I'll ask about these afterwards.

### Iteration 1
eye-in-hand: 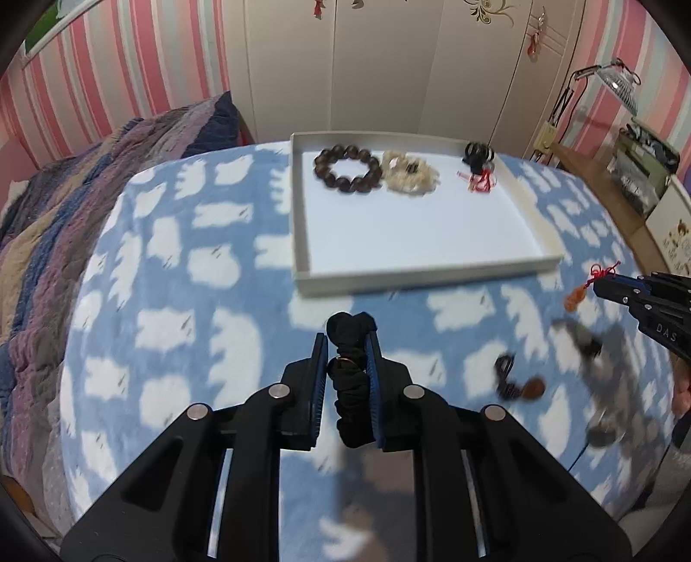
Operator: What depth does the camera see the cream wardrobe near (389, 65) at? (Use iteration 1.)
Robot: around 78.9 cm
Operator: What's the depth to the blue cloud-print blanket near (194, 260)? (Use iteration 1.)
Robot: around 25.0 cm

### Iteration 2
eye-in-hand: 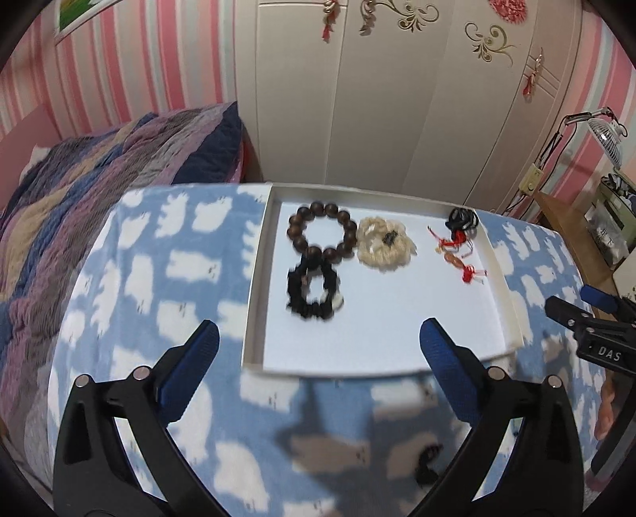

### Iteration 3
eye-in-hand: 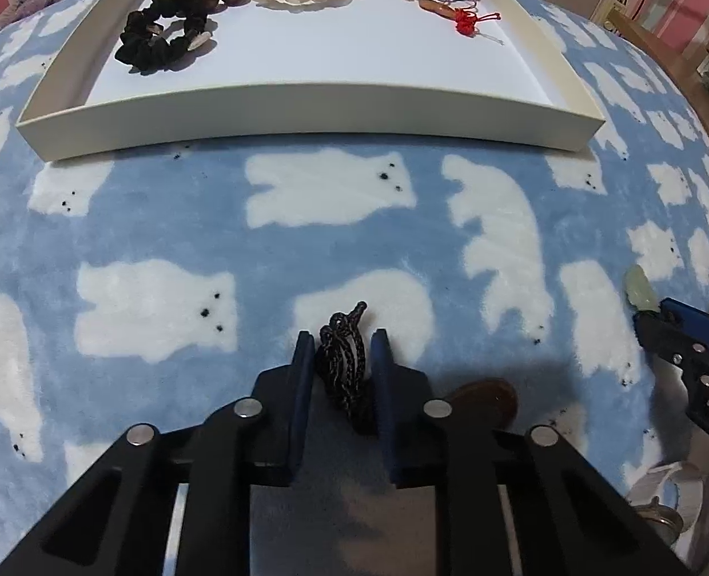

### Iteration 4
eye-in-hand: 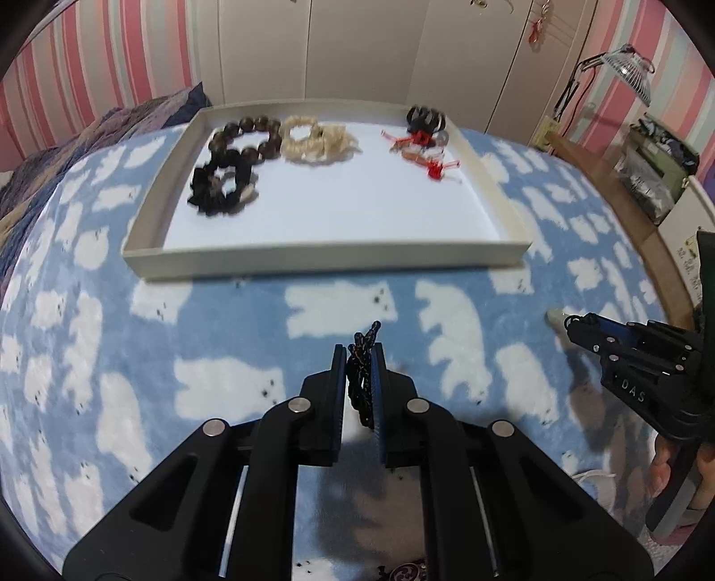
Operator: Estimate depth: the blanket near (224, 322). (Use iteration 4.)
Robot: around 17.0 cm
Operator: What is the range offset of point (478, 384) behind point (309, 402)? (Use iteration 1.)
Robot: around 13.4 cm
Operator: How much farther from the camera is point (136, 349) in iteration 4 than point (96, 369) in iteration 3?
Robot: 3.4 cm
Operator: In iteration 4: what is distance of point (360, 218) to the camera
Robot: around 23.3 cm
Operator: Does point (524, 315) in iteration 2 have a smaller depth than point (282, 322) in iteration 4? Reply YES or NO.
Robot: NO
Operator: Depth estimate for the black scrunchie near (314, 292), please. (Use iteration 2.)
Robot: around 27.5 cm
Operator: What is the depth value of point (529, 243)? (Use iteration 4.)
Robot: around 20.3 cm
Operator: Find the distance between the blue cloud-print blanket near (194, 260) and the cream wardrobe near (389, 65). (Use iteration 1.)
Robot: around 101.8 cm
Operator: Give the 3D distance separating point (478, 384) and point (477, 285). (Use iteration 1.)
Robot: around 10.8 cm
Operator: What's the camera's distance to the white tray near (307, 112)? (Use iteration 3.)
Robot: around 14.1 cm
